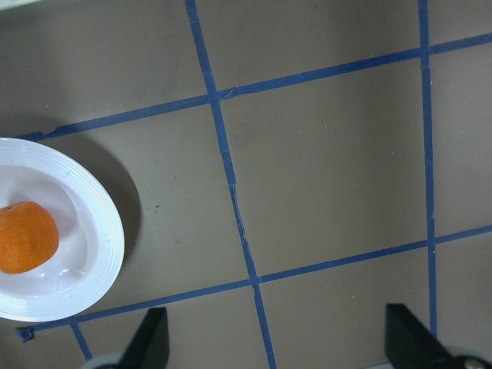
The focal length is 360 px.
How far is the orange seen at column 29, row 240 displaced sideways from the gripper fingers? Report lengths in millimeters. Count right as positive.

-230

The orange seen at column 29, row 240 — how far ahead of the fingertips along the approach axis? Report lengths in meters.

0.194

